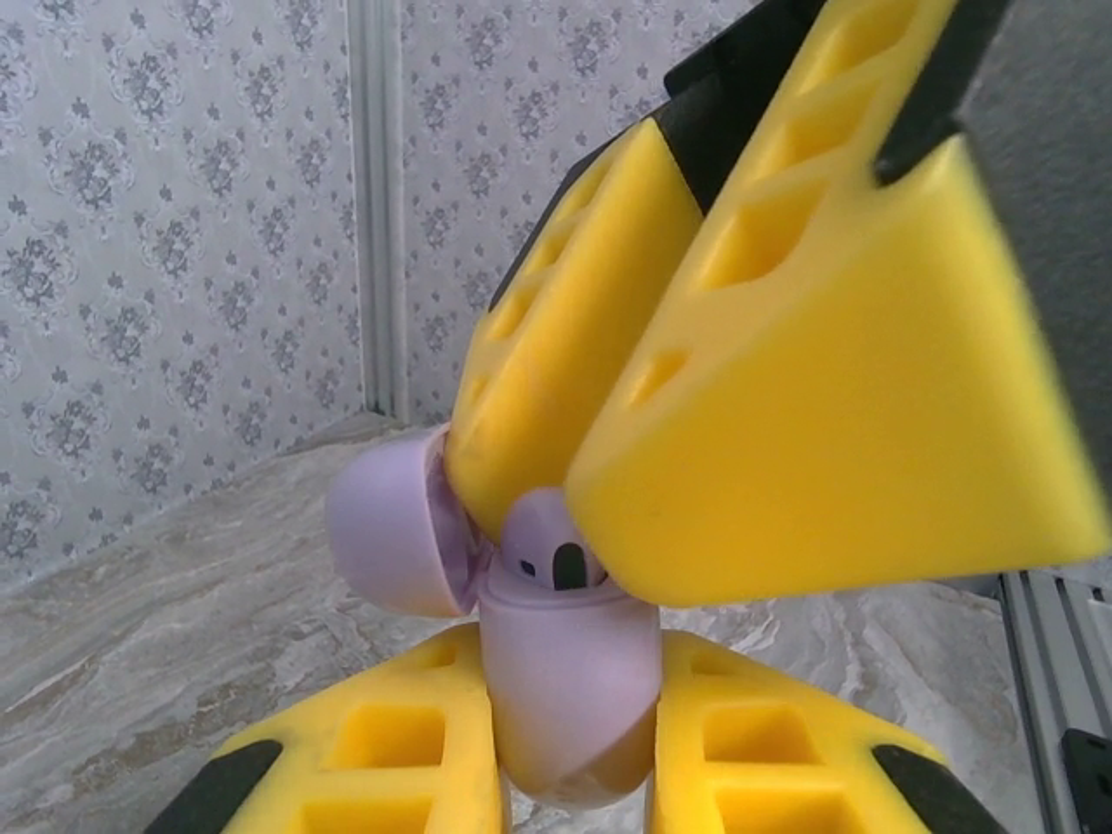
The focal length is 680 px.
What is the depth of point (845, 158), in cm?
5.2
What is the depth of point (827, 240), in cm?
4.7
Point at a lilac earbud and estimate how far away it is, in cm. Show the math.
Pixel: (546, 551)
Edges: (518, 500), (567, 590)
Size in pixels = √((567 − 518)² + (590 − 500)²) = 102 px
Physical size ≈ 1.1 cm
Distance from the camera = focal length × physical size ÷ size in pixels = 680 × 1.1 ÷ 102 = 7.3 cm
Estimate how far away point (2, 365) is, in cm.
49.7
